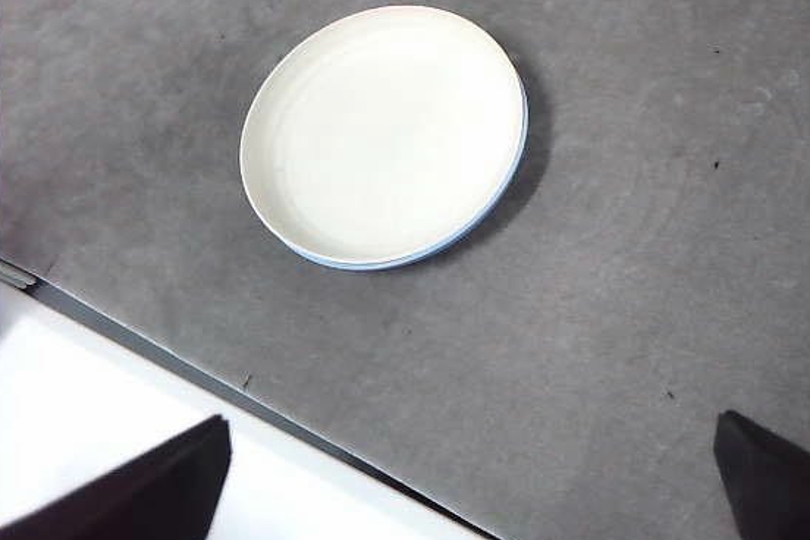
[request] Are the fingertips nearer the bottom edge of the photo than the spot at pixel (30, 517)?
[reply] No.
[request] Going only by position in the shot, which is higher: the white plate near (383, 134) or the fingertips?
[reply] In the shot, the white plate near (383, 134) appears higher than the fingertips.
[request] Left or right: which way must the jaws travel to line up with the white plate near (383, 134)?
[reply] Left.
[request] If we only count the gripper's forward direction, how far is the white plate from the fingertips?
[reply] Around 0.379m forward.
